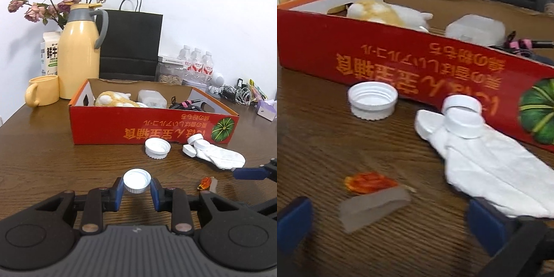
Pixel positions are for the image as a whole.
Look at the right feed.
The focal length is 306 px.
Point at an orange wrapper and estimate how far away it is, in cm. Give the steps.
Pixel: (368, 182)
Opposite edges: (344, 184), (395, 181)
Size in the image = √((395 − 344)² + (184 − 181)²) = 51 px
True size ≈ 3.0 cm
Depth = focal length × true size / size in the image = 306 × 3.0 / 51 = 18.0 cm
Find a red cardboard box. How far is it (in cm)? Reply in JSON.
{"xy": [432, 63], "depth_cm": 23.6}
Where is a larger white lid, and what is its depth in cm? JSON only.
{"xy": [372, 100], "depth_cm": 24.6}
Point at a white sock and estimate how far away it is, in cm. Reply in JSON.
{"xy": [497, 169], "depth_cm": 19.0}
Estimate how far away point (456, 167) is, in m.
0.18
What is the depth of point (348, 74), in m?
0.29
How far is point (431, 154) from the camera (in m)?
0.22
